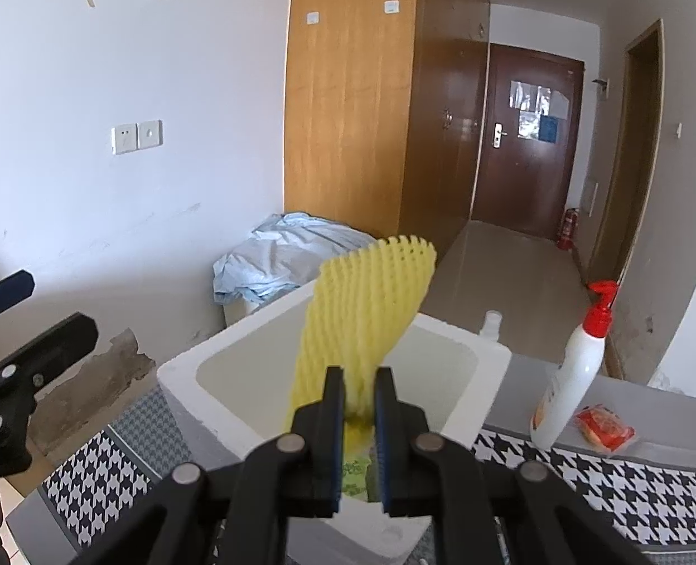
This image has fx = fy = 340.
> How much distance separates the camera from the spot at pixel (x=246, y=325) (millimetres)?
242 millimetres
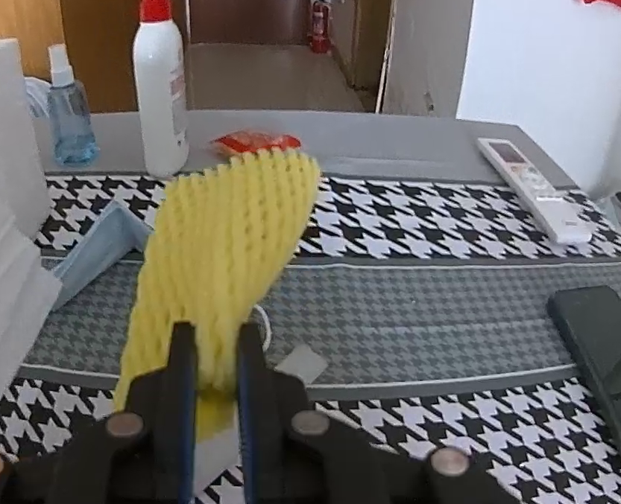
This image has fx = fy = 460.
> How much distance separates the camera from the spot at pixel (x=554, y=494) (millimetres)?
207 millimetres
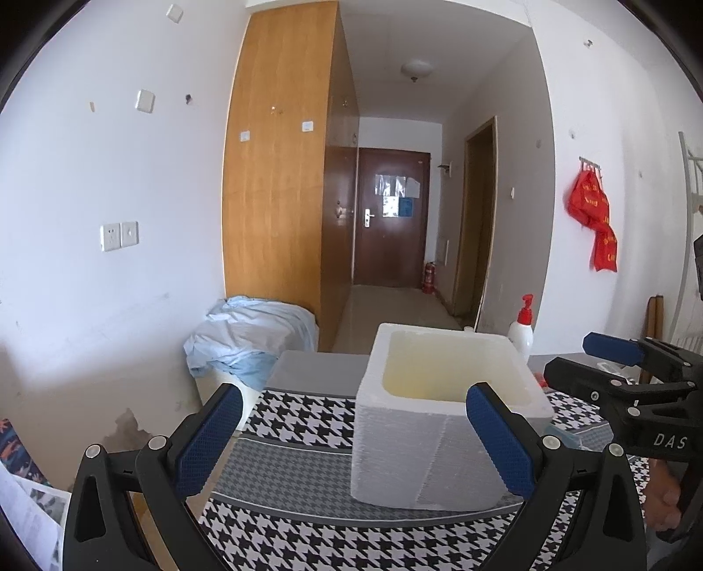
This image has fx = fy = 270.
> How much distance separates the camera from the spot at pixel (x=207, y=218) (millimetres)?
1220 millimetres
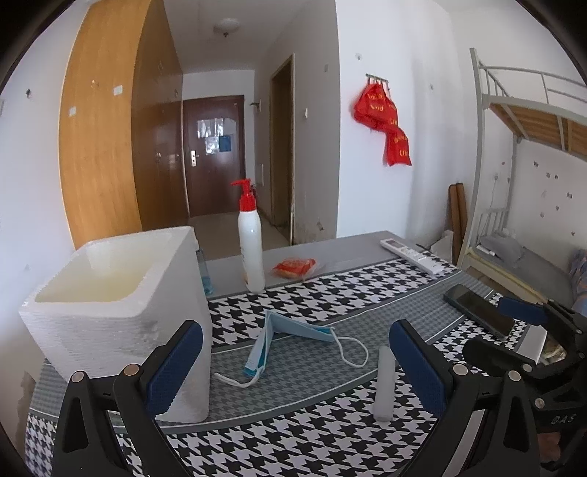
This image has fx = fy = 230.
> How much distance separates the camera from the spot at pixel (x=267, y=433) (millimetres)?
178 millimetres
